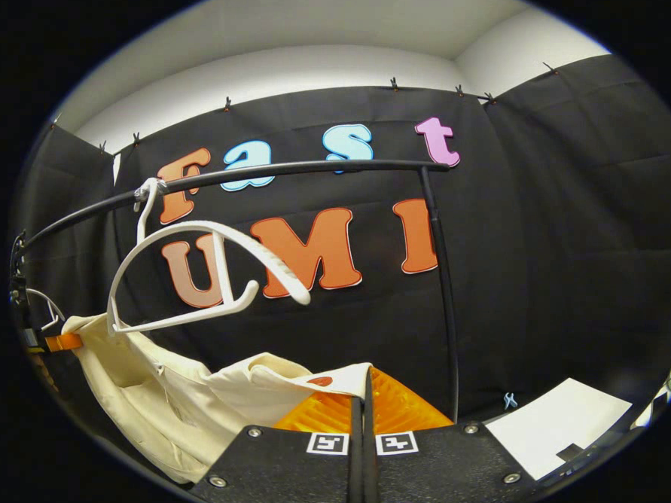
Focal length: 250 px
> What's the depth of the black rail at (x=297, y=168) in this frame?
12 inches
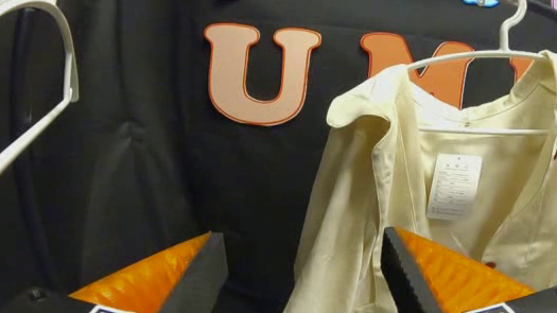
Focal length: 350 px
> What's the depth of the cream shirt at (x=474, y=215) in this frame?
15 inches
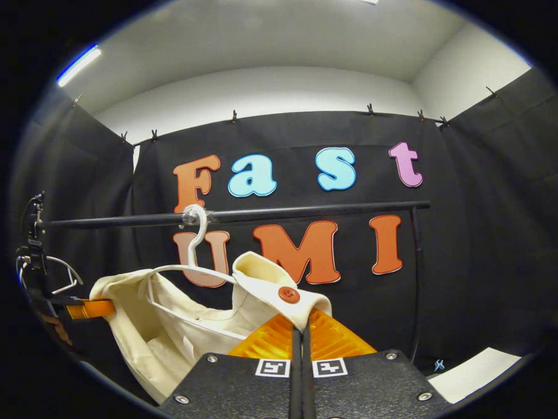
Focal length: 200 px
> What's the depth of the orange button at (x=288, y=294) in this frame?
5 inches
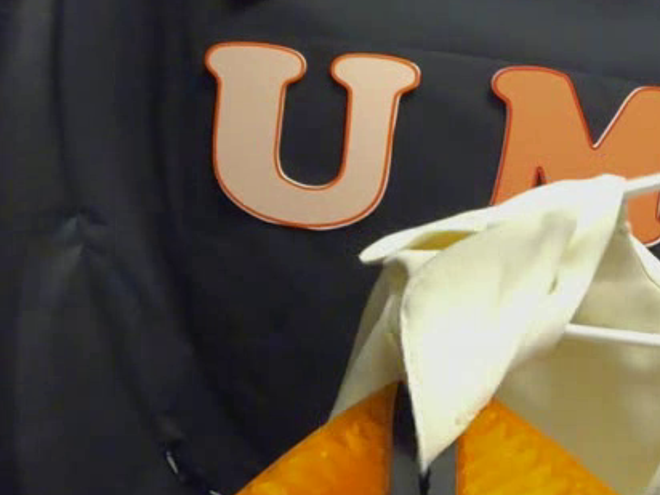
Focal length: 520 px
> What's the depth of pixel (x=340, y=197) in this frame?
34 inches
